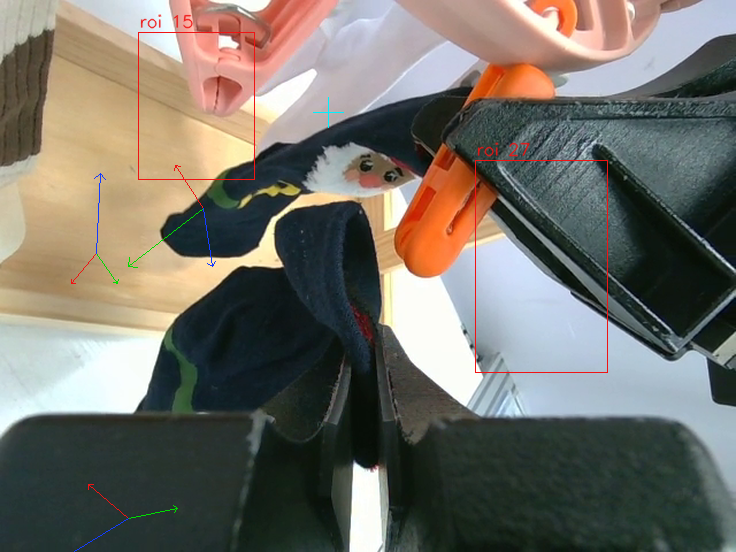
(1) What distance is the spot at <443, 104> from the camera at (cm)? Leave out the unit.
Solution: 13.0
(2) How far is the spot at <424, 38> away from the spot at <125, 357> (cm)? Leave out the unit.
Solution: 32.7
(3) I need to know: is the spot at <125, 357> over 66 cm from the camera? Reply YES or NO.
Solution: NO
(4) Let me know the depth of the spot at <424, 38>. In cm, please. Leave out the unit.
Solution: 29.1
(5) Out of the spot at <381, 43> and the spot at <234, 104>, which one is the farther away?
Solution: spot at <381, 43>
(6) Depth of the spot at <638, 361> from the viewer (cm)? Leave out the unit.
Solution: 66.8
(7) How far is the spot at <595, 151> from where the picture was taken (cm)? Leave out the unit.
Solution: 10.7
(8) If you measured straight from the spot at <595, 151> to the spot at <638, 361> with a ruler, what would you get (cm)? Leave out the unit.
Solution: 67.6
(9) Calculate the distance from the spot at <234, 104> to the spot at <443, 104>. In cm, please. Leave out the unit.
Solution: 5.8
